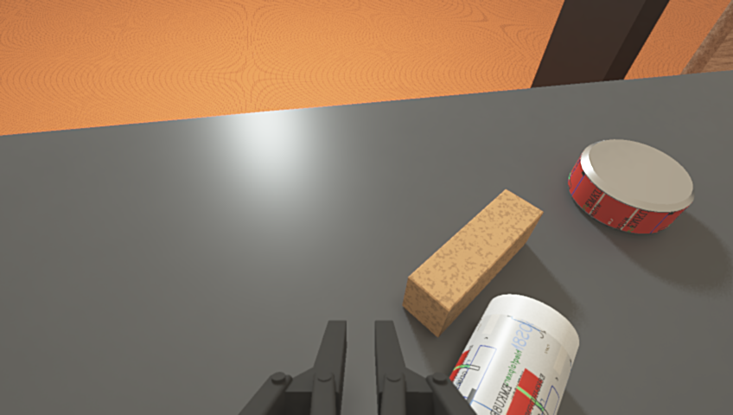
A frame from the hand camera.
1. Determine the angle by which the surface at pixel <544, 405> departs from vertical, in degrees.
52
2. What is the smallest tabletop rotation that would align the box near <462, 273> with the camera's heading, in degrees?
44
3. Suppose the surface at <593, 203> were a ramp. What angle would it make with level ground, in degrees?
90
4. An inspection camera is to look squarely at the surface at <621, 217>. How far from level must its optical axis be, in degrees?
0
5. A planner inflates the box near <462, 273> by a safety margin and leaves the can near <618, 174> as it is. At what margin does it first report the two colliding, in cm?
6
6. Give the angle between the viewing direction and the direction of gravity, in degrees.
42
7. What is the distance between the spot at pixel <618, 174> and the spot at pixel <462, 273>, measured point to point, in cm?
17
